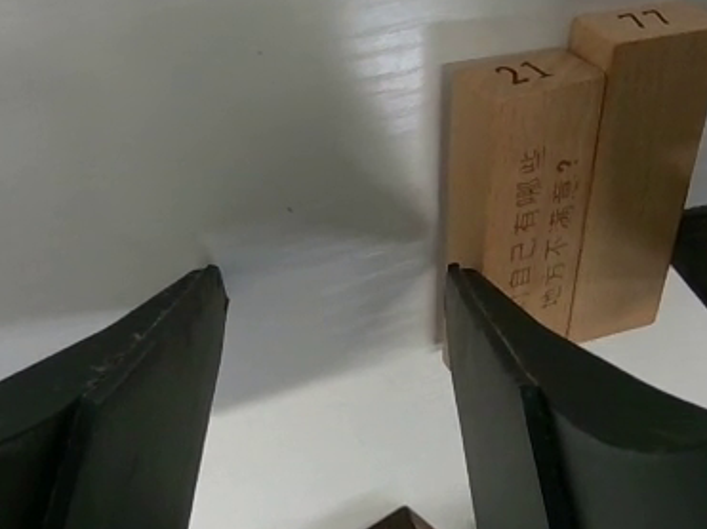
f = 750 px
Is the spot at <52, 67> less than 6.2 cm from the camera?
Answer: Nope.
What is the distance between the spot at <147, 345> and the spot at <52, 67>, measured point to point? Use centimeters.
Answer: Straight line: 5.0 cm.
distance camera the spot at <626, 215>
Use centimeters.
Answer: 15.1 cm, roughly.
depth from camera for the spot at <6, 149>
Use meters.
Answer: Roughly 0.124 m.
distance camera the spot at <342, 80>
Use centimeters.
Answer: The spot at <342, 80> sits about 13.3 cm away.
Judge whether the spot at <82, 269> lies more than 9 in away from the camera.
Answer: Nope.
